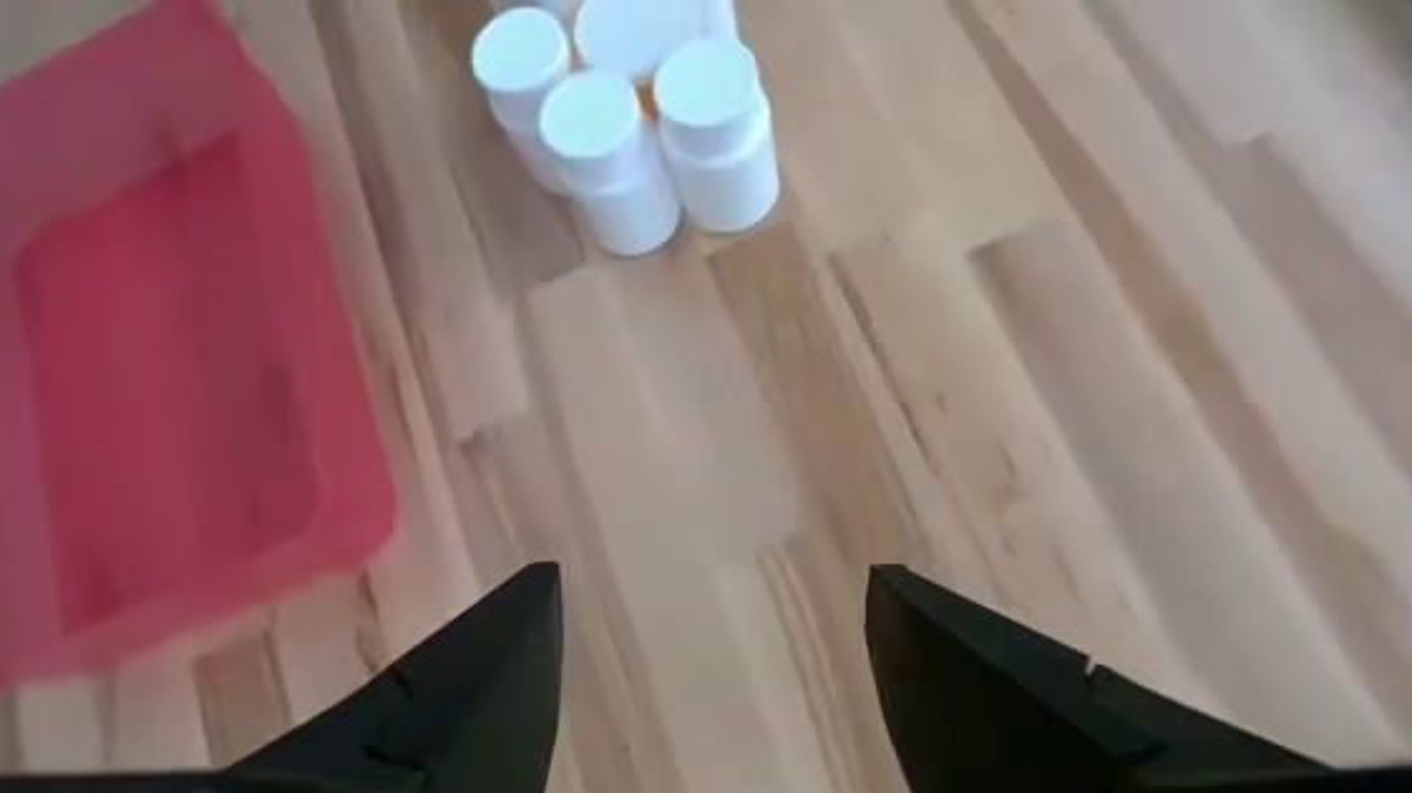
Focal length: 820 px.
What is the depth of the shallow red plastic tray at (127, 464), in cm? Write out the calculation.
Physical size: about 25.3 cm
Opposite edges: (14, 81), (154, 642)
Size in pixels = sqrt((154 - 14)^2 + (642 - 81)^2) = 578 px
Distance from the camera = focal length * physical size / size in pixels = 820 * 25.3 / 578 = 35.9 cm
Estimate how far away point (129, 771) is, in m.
0.336
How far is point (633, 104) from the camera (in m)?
0.276
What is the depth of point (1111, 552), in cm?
27.3
